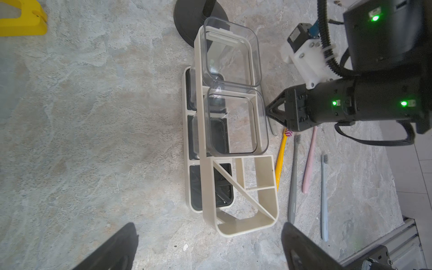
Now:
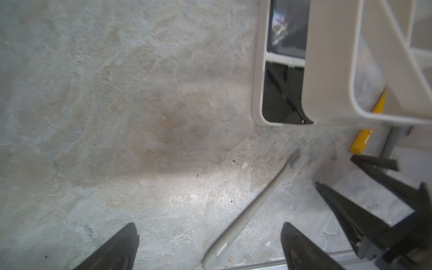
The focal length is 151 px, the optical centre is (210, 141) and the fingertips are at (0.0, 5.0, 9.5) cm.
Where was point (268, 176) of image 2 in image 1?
[207, 251]
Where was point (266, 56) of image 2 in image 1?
[189, 162]
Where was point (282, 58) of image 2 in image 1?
[200, 161]
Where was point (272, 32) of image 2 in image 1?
[192, 143]
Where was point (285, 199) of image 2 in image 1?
[224, 266]
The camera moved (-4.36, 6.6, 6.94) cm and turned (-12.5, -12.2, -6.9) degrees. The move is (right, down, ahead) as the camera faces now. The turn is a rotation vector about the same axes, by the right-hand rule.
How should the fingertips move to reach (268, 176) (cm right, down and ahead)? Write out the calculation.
Match in image 1: (207, 251)
Lens distortion: small
Corrected for the turn = (207, 251) rotated by (12.5, 12.2, 6.9) degrees = (228, 208)
Shift in x = 228 - 268 = -40 px
Pixels from centre = 228 - 210 = 18 px
Depth = (focal length × move right - pixels from centre × move ahead) / shift = (151 × (-4.36) - 18 × 6.94) / (-40) = (-658.36 - 124.92) / (-40) = -783.28 / (-40) = 19.6 cm
Right of the camera ≈ 7.6 cm
Down from the camera ≈ 4.3 cm
From the fingertips = (right, down, depth) - fingertips = (7.6, 4.3, 19.6) - (0.0, 5.0, 9.5) = (7.6, -0.7, 10.1) cm
If I closed now, would that point be between the fingertips? no
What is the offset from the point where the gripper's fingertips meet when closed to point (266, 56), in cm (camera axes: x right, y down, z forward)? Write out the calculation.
Match in image 1: (189, 162)
Lens distortion: small, but non-square pixels can throw off triangulation
Depth by eye ≈ 17.6 cm
Right of the camera ≈ 6.6 cm
Down from the camera ≈ -9.3 cm
From the fingertips = (right, down, depth) - fingertips = (6.6, -9.3, 17.6) - (0.0, 5.0, 9.5) = (6.6, -14.3, 8.1) cm
If I closed now, would that point be between the fingertips? no
